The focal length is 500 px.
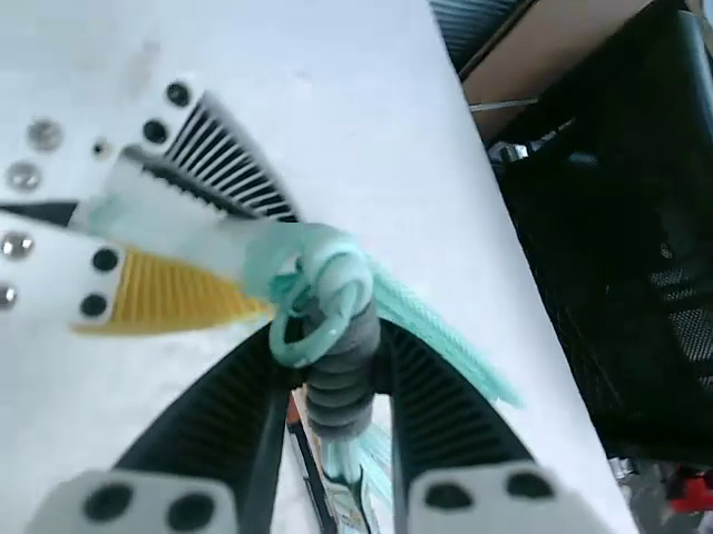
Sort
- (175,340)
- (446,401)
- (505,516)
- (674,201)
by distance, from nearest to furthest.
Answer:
(505,516) → (446,401) → (175,340) → (674,201)

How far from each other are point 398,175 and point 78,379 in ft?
0.972

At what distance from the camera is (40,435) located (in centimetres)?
26.3

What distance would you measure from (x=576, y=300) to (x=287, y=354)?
61.2cm

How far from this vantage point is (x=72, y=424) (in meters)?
0.272

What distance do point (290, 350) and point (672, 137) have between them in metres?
0.547

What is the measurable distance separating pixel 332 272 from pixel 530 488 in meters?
0.060

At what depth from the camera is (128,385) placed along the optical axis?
11.46 inches

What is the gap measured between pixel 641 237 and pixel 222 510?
2.015 ft

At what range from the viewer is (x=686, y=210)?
1.690 ft

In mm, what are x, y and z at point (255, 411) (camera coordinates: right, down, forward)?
(-22, 28, 99)

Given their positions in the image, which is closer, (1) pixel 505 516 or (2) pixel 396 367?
(1) pixel 505 516

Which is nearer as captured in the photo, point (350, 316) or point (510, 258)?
point (350, 316)

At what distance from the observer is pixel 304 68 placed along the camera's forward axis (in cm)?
43.5

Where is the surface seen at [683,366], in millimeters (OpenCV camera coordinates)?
(356, 112, 569)

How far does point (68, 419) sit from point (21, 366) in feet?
0.123

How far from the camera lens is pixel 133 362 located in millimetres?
295

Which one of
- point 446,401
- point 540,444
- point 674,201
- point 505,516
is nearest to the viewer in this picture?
point 505,516

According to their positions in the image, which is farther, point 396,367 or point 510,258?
point 510,258

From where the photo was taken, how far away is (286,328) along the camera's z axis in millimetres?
122

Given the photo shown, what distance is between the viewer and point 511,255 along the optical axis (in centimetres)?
50.5

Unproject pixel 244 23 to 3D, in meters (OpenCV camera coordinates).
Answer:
(-0.101, -0.200, 0.414)

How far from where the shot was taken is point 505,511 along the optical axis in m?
0.074
